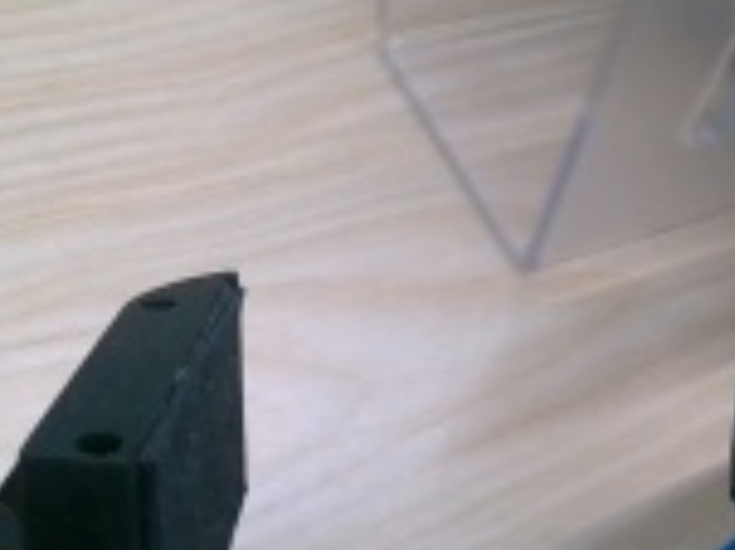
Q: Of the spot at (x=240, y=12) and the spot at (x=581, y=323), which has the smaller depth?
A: the spot at (x=581, y=323)
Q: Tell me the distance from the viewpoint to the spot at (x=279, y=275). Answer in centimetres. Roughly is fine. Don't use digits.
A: nineteen centimetres
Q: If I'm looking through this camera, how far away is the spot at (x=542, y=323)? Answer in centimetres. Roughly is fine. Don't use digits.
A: nineteen centimetres
